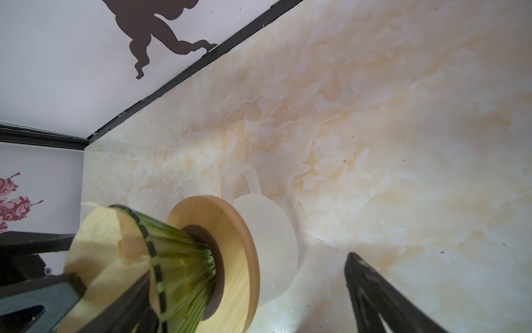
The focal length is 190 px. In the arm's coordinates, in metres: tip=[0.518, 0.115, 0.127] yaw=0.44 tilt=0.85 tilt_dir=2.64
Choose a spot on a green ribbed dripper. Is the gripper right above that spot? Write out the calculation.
Green ribbed dripper: pixel (181, 255)
Spot straight below the gripper: (319, 230)
Error right in the image: about -0.036 m
Error up in the image: about 0.003 m
Image right, in the arm's axes = (cos(yaw), sin(yaw)) = (cos(0.44), sin(0.44)) = (0.905, 0.426)
Image up, in the arm's axes = (-sin(yaw), cos(yaw)) = (-0.426, 0.905)
Move = error right * image right + error up * image up = -0.036 * (0.905, 0.426) + 0.003 * (-0.426, 0.905) = (-0.034, -0.013) m
New position = tip + move = (0.518, 0.115) + (-0.034, -0.013) = (0.484, 0.102) m
Distance to move = sqrt((-0.034)^2 + (-0.013)^2) = 0.036 m
Lined up (within 0.02 m)? 0.036 >= 0.02, so no
